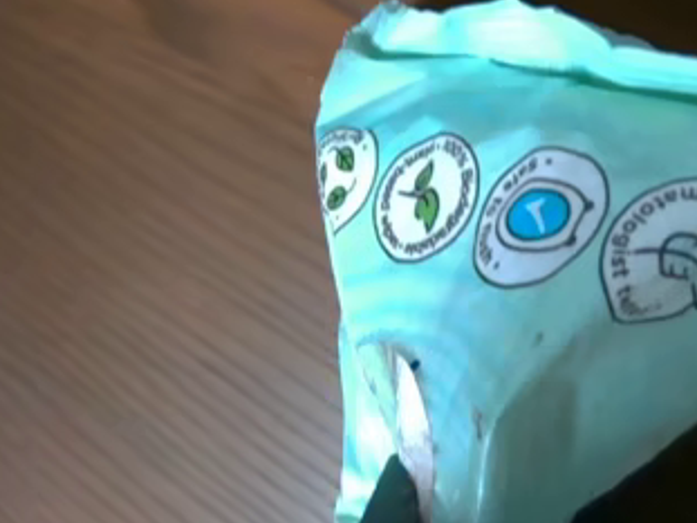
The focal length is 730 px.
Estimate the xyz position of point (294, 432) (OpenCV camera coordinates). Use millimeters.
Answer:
(-9, 30, 130)

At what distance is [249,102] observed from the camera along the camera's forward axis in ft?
0.427

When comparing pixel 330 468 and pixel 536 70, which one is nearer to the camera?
pixel 536 70

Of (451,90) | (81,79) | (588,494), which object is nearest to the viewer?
(588,494)

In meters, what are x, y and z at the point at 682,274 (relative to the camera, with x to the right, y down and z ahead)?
(0.036, 0.002, 0.074)

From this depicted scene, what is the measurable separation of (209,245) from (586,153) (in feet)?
0.254

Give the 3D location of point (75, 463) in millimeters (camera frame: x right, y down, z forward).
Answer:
(-55, 41, 160)

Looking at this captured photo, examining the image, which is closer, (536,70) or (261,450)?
(536,70)

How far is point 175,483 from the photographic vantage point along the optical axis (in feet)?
0.479

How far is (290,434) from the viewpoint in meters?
0.131

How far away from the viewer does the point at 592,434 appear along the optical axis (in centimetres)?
7.6

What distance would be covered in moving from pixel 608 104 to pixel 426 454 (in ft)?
0.153

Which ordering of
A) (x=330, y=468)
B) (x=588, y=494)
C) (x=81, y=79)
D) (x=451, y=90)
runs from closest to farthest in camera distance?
(x=588, y=494), (x=451, y=90), (x=330, y=468), (x=81, y=79)

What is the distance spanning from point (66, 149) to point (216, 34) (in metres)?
0.043

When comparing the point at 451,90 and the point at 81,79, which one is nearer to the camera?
the point at 451,90

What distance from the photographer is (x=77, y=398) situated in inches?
6.24

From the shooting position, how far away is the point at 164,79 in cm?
14.0

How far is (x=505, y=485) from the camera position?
7.3 centimetres

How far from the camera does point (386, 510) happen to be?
77mm

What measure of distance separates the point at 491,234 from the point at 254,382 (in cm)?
6.6

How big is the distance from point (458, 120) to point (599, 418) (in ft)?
0.133

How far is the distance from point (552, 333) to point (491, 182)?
0.019 metres

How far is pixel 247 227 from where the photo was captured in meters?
0.132
